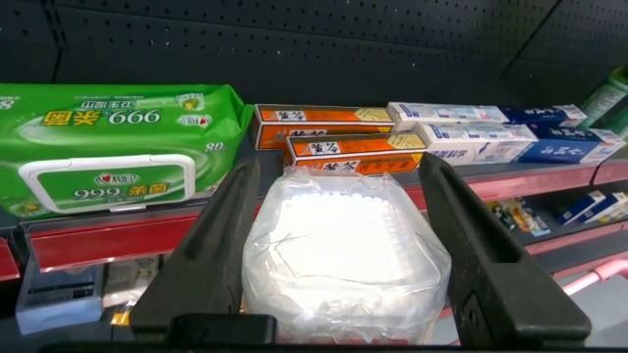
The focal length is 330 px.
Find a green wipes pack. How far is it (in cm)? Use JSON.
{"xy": [112, 147], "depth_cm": 23.7}
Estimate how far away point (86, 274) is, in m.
0.602
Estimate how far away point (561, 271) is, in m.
1.349
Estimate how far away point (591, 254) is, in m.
1.435
